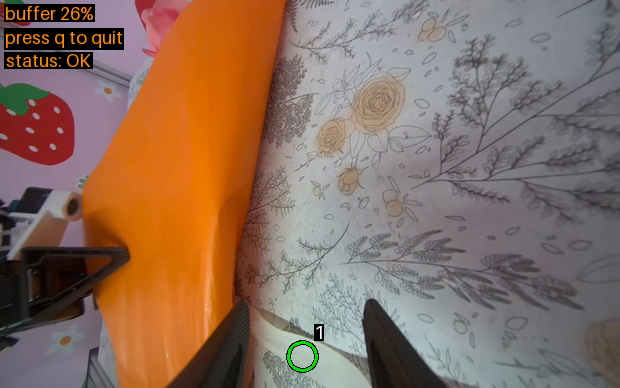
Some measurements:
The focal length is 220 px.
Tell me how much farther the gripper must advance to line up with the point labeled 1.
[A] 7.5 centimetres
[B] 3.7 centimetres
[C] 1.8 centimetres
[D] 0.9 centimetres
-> [B]
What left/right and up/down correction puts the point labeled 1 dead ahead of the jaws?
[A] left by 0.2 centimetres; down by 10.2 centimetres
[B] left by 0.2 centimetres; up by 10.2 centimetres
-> [A]
